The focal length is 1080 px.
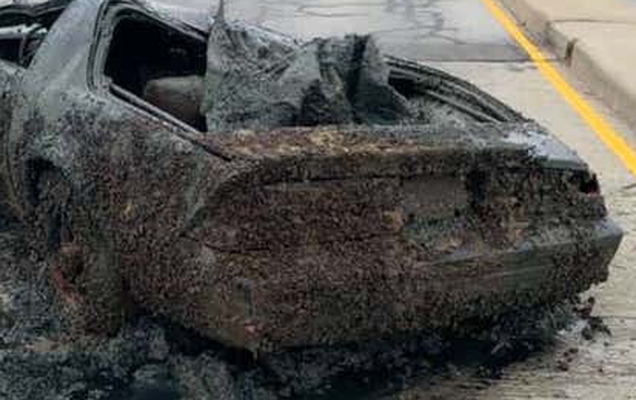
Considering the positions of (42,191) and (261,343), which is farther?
(42,191)

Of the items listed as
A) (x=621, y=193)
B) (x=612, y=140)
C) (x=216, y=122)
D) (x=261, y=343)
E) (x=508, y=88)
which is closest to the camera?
(x=261, y=343)

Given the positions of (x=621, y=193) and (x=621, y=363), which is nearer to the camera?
(x=621, y=363)

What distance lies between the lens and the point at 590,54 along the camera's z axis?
432 inches

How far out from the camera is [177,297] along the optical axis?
3865 mm

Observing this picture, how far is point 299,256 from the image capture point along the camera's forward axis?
366 centimetres

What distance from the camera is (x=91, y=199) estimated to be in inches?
167

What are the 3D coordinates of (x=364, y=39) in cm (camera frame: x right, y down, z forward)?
(20, -71, 475)

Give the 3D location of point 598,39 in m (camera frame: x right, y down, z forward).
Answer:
(3.06, -1.76, 11.94)

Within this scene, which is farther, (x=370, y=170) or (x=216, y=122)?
(x=216, y=122)

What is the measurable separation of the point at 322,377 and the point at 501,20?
11.7 metres

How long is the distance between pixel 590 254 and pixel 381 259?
99cm

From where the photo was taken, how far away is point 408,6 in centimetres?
1662

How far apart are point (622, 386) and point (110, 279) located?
204 centimetres

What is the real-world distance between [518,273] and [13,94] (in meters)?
2.57

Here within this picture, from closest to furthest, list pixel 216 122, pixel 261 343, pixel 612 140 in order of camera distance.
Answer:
pixel 261 343 < pixel 216 122 < pixel 612 140

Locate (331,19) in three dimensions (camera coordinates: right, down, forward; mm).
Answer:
(189, -2475, 14687)

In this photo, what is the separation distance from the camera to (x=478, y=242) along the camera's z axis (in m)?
3.95

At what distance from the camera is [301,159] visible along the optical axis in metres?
3.68

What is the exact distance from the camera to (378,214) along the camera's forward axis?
376 cm

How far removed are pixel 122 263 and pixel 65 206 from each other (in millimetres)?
527

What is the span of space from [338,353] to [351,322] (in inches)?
18.5

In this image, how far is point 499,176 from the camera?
4.02 meters
